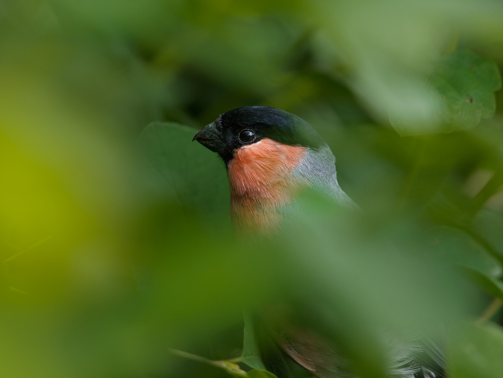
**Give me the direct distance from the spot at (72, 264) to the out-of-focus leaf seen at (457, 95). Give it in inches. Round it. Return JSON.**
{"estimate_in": 5}

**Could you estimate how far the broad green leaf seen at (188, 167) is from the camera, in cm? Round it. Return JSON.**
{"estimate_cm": 20}

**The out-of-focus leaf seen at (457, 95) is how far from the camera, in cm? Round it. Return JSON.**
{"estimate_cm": 19}

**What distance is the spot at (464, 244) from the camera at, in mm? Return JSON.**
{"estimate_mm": 208}

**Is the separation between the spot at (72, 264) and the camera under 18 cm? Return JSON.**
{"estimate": true}

